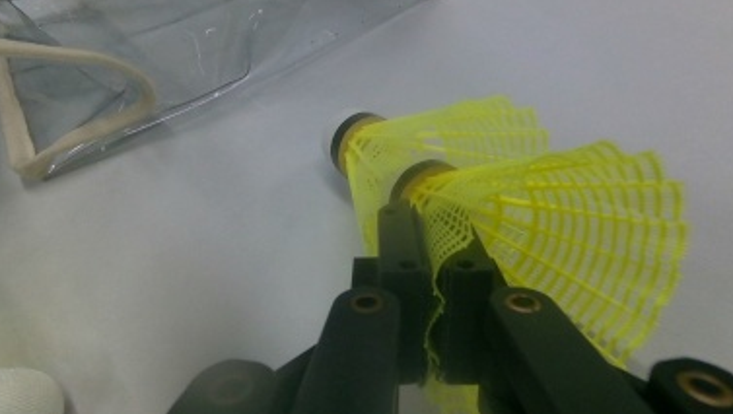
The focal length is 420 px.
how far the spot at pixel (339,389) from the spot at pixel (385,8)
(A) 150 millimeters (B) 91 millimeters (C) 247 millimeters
(C)
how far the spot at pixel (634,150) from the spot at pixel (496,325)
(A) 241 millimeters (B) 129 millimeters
(B)
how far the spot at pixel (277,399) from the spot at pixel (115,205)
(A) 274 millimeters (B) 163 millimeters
(B)
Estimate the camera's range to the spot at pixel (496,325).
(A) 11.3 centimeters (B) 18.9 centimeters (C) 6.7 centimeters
(C)
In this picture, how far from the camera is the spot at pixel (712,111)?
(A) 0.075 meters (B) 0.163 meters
(B)
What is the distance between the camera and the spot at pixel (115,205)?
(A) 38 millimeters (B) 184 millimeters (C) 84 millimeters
(B)
